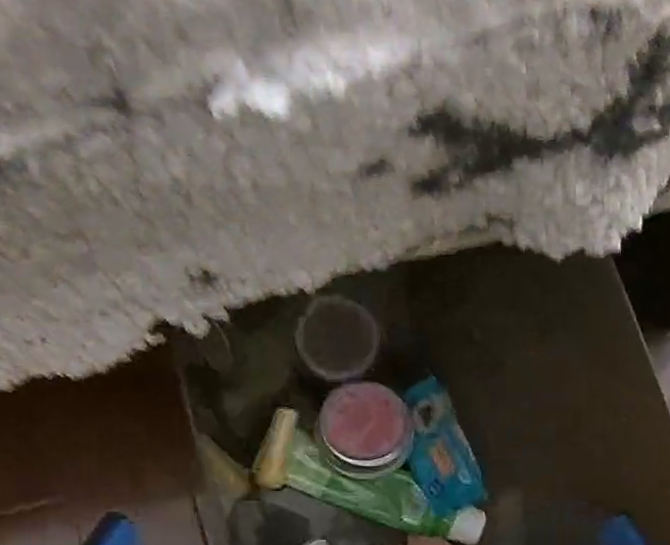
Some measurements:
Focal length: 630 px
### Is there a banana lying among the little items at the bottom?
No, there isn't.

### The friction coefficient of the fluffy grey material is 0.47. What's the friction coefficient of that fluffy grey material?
The fluffy grey material has a friction coefficient of 0.47.

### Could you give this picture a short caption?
A fluffy grey textile with dark markings hangs over a small jumble of toiletry-like items.

### From where this photo was taken, how far away is the round pink-lidded tin at (366, 428)? Round it. Tell me briefly.
Depth: 42 cm.

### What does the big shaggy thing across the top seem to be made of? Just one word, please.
Fabric

